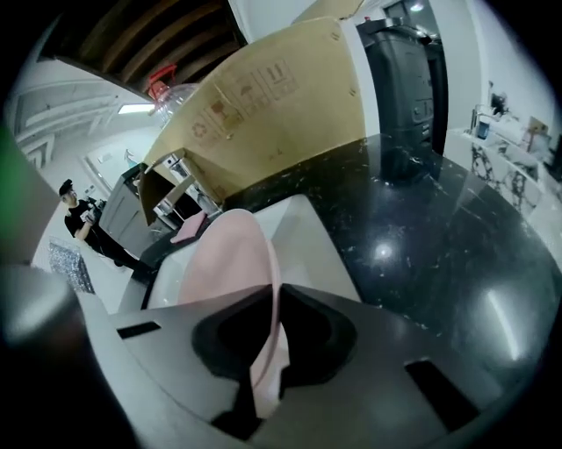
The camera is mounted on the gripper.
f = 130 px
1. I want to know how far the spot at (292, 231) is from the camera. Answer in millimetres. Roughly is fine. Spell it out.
one hundred eighty-six millimetres
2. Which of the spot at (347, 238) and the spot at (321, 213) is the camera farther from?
the spot at (321, 213)
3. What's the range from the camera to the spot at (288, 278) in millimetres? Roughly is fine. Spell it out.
one hundred forty-three millimetres
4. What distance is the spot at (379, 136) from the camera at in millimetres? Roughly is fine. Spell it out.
two hundred seventy-two millimetres
